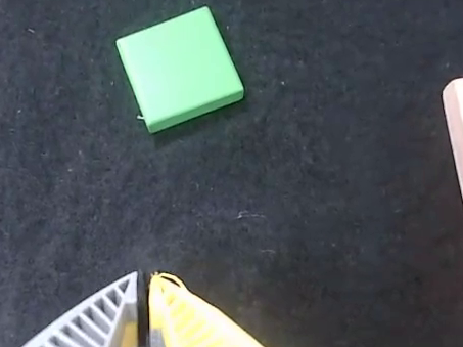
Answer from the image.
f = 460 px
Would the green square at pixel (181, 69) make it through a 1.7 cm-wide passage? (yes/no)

No

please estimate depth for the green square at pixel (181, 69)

About 15.8 cm

